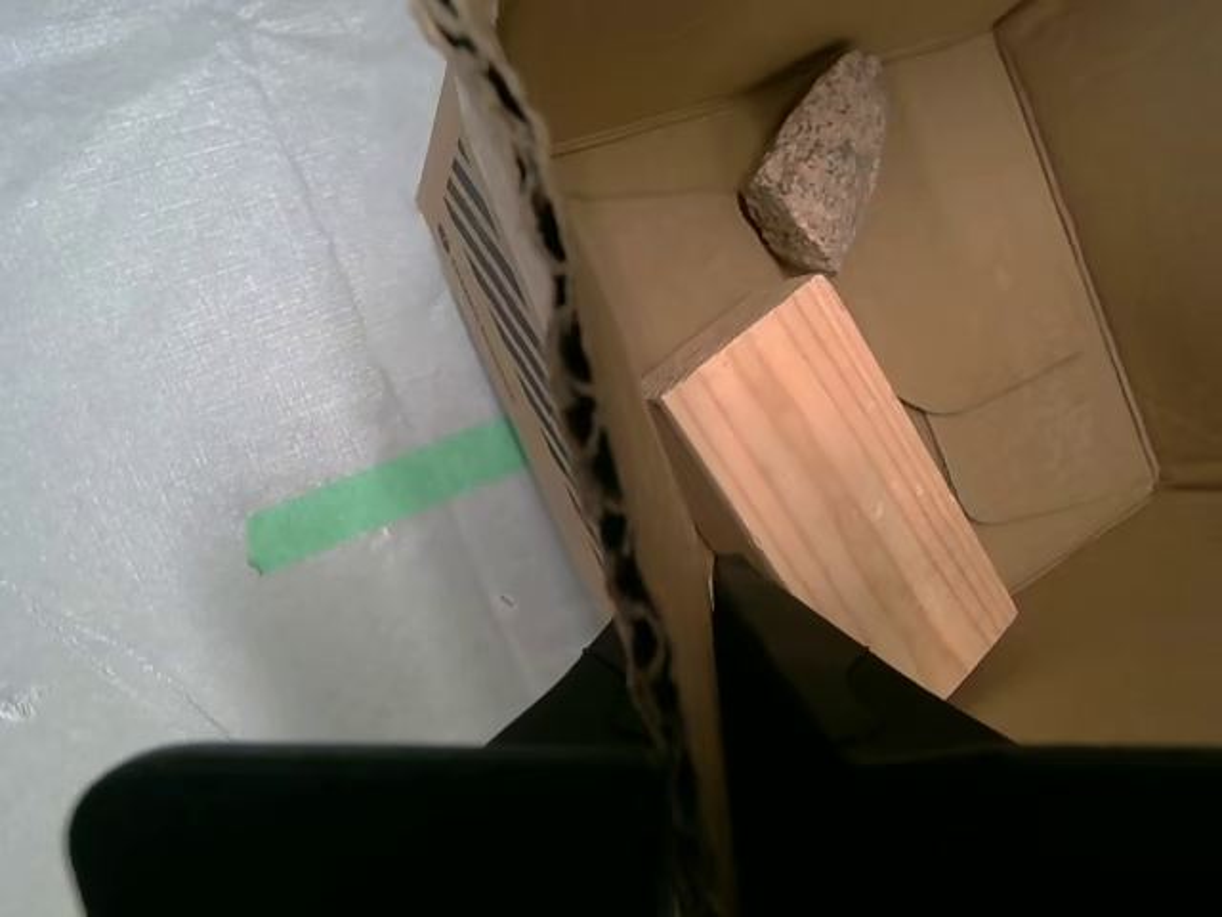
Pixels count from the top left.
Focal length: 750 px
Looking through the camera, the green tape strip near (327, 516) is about two hundred twenty-seven millimetres away.
